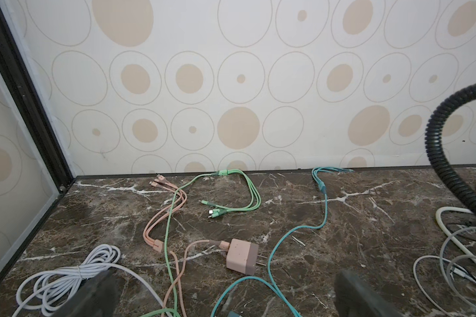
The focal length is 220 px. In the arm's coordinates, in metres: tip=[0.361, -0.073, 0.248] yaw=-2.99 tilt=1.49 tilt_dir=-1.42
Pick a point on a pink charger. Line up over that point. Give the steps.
Pink charger: pixel (241, 255)
Spot straight below the gripper: below the image
Error right in the image ≈ 0.037 m
Error up in the image ≈ 0.166 m
Image right, in the arm's axes = (cos(yaw), sin(yaw)) = (cos(-2.99), sin(-2.99)) = (-0.989, -0.151)
Image up, in the arm's axes = (-sin(yaw), cos(yaw)) = (0.151, -0.989)
Move = error right × image right + error up × image up = 0.037 × (-0.989, -0.151) + 0.166 × (0.151, -0.989) = (-0.012, -0.170) m
Goal = tip + move = (0.361, -0.073) + (-0.012, -0.170) = (0.349, -0.243) m
Length of the move = √((-0.012)² + (-0.170)²) = 0.170 m
Lined up before moving (within 0.02 m)? 0.170 ≥ 0.02, so no
